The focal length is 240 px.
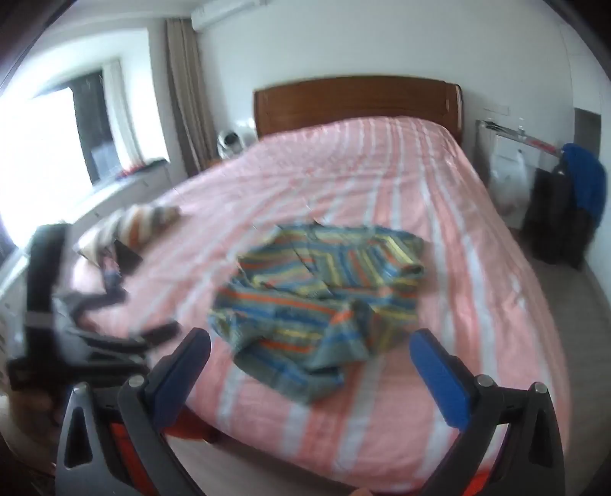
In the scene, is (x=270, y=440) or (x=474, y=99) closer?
(x=270, y=440)

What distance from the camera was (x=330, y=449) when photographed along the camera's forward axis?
0.819 ft

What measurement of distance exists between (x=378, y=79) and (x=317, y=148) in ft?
2.743

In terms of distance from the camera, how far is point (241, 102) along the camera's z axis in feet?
6.360

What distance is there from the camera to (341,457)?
23.8cm

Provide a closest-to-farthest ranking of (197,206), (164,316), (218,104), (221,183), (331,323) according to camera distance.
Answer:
(331,323) < (164,316) < (197,206) < (221,183) < (218,104)

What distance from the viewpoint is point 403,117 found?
1.450 m

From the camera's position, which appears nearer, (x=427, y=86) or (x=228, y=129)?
(x=427, y=86)

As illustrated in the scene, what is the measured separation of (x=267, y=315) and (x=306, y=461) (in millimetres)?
258

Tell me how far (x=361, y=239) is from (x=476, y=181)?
1012 mm

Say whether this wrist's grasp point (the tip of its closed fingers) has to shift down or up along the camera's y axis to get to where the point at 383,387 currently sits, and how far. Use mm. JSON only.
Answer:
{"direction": "down", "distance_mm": 140}

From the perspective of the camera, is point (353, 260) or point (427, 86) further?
point (427, 86)

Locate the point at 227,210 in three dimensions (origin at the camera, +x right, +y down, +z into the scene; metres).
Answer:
(-0.306, -0.208, 0.848)

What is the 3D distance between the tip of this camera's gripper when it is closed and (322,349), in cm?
23.6

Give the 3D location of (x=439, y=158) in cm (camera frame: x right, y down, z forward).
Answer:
(82.5, -66.8, 121.5)

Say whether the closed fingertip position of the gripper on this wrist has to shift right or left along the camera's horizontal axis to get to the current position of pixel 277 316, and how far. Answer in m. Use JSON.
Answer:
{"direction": "left", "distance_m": 0.055}

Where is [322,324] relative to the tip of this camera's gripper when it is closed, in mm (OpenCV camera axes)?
(24, 63, 262)

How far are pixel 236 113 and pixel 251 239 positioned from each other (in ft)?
6.927

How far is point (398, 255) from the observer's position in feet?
1.723

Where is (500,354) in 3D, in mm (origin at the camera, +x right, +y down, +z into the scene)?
(317, 147, 274)

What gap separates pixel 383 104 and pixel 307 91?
647 millimetres

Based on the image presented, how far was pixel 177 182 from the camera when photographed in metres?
2.139

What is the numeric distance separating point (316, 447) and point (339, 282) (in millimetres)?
315

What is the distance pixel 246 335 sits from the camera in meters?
0.365

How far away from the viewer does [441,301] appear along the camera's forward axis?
398 millimetres

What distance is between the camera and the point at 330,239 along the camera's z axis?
0.610 metres

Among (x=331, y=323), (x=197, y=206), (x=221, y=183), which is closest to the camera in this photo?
(x=331, y=323)
